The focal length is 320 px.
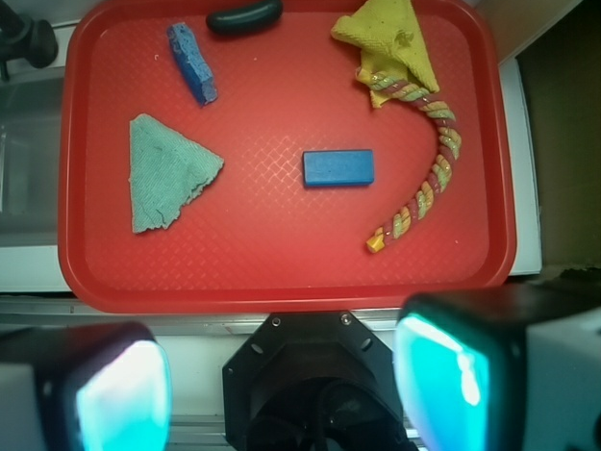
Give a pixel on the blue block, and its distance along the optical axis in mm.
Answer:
(338, 168), 279 mm

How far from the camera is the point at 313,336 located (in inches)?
10.50

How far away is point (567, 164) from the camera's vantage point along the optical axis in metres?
0.283

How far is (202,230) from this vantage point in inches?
11.26

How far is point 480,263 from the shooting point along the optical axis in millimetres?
298

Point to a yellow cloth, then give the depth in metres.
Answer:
[388, 37], 0.269 metres

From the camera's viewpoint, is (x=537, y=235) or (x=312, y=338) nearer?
(x=312, y=338)

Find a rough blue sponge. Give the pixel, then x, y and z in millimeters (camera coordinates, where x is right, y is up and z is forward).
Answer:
[190, 62], at (-95, 142, 267)

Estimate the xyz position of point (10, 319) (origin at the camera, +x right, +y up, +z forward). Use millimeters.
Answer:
(-285, -93, 274)

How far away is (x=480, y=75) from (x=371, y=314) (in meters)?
0.257

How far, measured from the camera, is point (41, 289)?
0.909ft

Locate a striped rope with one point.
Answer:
[429,176]

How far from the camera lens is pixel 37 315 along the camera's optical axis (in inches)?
10.86

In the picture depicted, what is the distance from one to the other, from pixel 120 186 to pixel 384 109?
258 mm

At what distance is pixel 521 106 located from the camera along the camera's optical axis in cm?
32.5

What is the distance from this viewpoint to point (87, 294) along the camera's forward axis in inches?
10.33

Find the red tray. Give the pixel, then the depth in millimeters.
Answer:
(271,273), 287 millimeters

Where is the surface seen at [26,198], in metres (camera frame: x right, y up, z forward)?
(-0.269, 0.027, 0.282)

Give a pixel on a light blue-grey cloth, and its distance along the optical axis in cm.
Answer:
[168,172], 28.3 cm

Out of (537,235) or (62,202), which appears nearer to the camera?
(62,202)

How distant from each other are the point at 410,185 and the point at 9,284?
0.399 meters

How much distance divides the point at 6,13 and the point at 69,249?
0.229m
